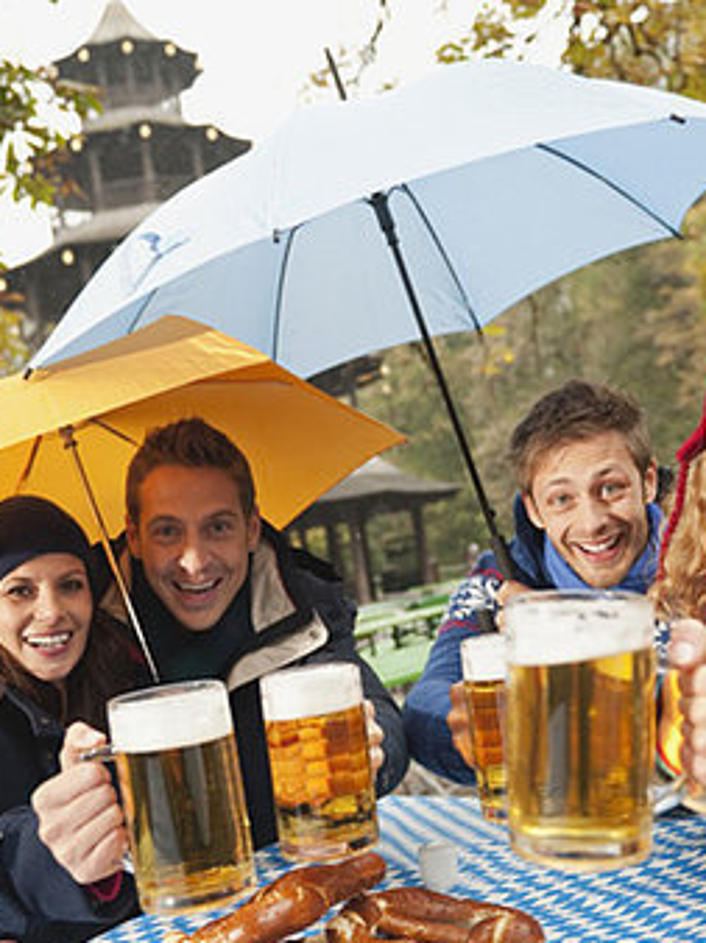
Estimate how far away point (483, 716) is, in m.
1.593
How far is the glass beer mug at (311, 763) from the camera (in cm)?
146.5
